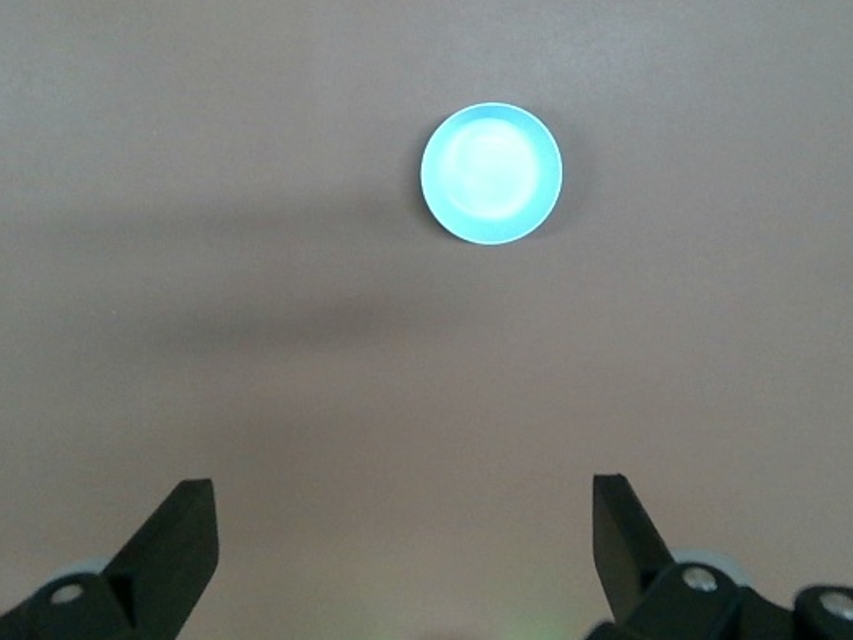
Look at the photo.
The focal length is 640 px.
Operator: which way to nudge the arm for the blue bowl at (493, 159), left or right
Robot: Right
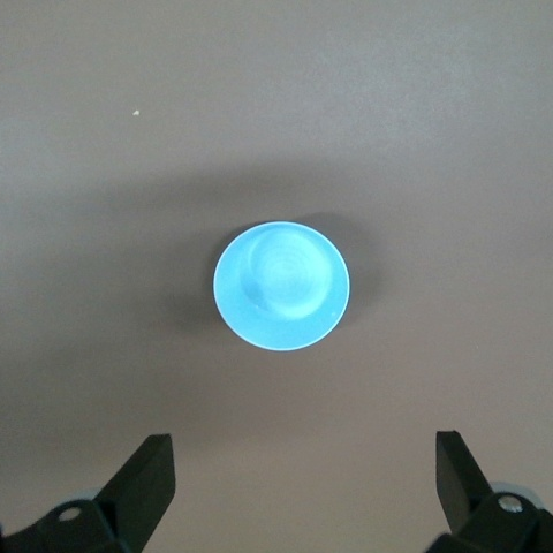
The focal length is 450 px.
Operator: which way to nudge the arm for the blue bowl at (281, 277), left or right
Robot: Left
